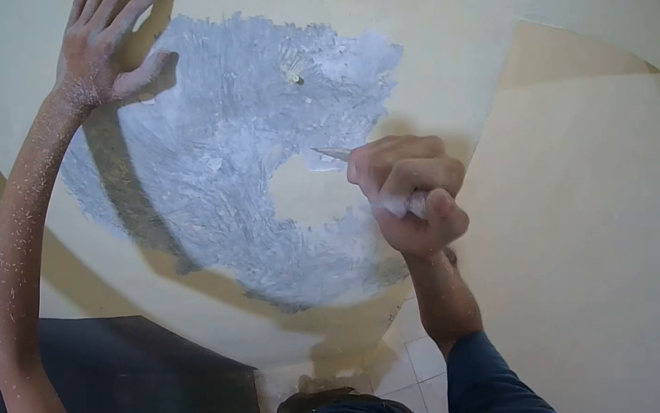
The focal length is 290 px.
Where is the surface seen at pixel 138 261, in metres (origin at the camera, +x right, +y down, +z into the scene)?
(-0.376, 0.109, 0.473)

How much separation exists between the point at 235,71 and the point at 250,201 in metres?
0.203

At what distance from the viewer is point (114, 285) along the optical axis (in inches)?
20.60

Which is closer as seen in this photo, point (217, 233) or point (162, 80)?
point (162, 80)

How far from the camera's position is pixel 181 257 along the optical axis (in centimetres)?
49.4

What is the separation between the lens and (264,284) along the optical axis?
0.638m

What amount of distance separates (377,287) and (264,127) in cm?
63.4

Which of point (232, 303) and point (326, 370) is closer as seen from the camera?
point (232, 303)

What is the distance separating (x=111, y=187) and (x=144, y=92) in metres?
0.168

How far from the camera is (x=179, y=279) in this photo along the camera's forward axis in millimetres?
556

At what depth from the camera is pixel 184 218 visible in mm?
412

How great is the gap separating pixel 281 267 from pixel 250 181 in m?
0.265

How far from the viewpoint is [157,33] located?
0.198 metres

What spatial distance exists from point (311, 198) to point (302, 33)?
0.825 feet

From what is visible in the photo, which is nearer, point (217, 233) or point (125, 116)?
point (125, 116)

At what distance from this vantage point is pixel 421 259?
27.3 centimetres

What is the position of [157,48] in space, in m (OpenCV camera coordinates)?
(-0.163, -0.150, 0.209)

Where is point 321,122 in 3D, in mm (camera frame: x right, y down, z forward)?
(-10, -99, 333)

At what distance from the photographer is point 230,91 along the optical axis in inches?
10.71

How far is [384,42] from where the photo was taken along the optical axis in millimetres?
263

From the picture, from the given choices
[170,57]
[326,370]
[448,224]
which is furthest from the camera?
[326,370]

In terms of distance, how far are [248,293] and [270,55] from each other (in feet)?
1.844

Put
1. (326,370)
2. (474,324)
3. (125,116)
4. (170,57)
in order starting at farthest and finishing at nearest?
(326,370)
(474,324)
(125,116)
(170,57)
